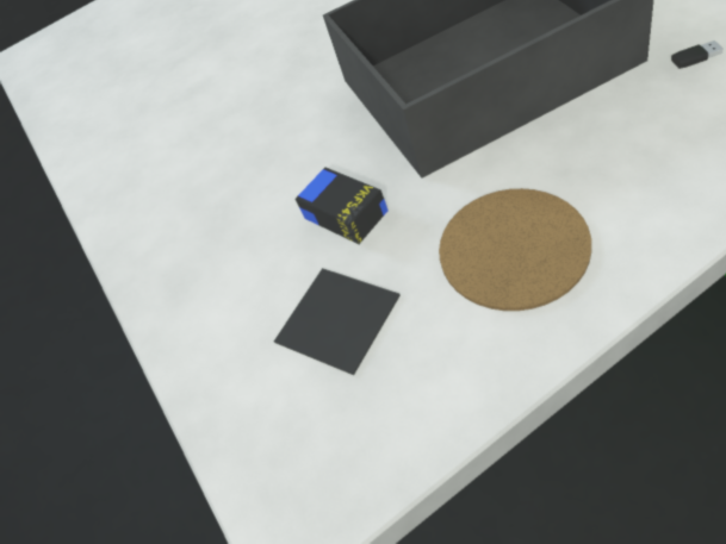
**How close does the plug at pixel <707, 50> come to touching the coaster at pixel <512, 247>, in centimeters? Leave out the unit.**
15

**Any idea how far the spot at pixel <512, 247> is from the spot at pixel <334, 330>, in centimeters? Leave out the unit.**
13

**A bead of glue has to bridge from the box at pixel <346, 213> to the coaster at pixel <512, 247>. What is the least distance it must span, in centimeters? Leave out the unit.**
5

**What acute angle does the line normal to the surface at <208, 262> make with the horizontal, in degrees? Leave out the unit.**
90

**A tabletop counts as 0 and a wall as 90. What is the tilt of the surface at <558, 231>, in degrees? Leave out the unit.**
0

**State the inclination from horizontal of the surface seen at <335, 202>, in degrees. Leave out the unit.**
0

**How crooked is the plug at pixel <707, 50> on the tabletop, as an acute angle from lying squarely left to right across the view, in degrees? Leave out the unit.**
13

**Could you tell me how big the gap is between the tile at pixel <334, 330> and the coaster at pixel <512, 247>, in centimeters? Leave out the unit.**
3

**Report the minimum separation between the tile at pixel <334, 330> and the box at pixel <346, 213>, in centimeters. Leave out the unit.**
3

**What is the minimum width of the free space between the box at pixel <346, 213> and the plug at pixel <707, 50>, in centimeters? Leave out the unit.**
24

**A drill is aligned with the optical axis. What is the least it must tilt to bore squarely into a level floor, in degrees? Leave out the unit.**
39

